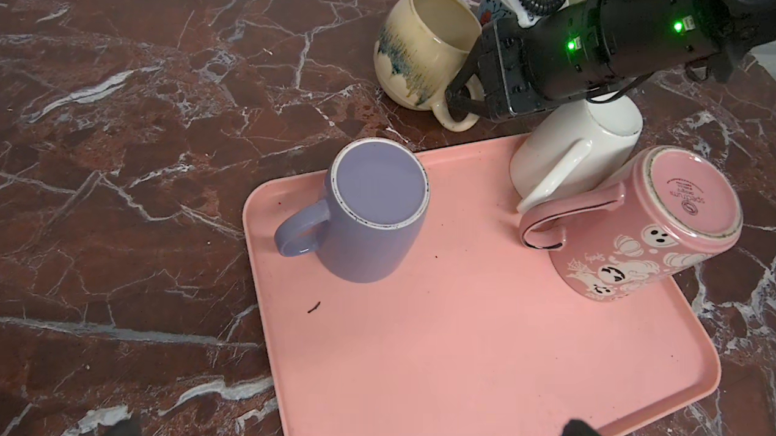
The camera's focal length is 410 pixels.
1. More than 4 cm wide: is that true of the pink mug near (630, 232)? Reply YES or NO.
YES.
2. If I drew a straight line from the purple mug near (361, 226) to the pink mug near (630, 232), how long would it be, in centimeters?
20.4
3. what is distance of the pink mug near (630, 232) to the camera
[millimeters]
309
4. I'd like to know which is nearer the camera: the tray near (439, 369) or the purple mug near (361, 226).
purple mug
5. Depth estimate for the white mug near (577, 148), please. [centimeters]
34.9
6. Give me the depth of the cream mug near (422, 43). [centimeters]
37.3
